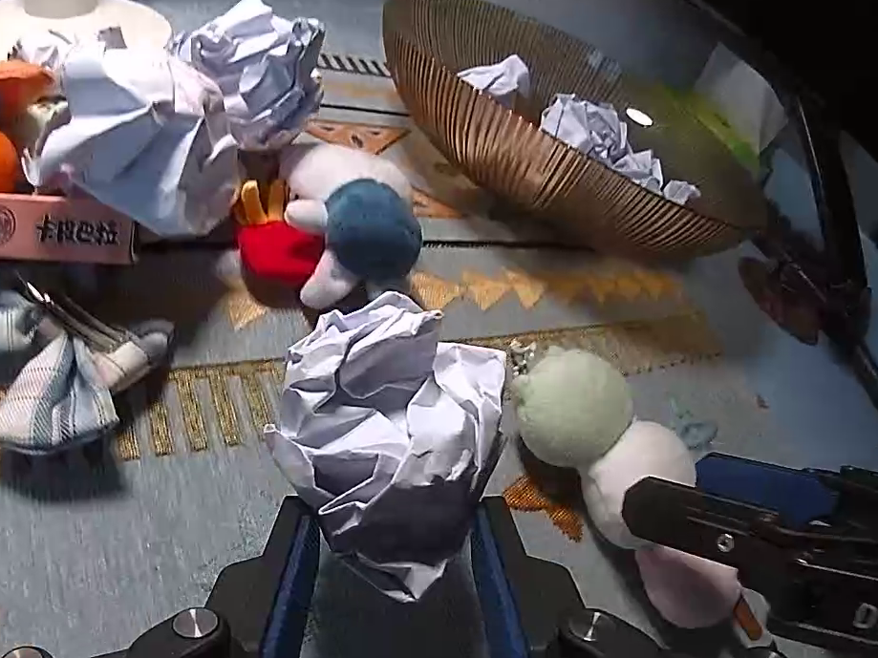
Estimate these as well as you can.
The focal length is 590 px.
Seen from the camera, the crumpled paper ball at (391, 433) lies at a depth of 11.1 cm.
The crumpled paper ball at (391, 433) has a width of 4.5 cm.
